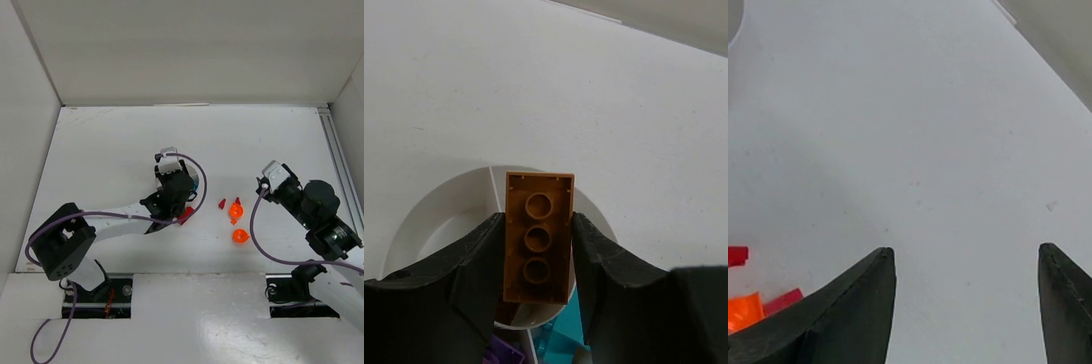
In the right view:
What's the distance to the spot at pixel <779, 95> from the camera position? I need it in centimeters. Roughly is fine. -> About 44 cm.
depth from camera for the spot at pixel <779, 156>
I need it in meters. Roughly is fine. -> It's 0.41 m away.
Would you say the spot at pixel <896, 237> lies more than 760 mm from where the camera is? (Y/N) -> N
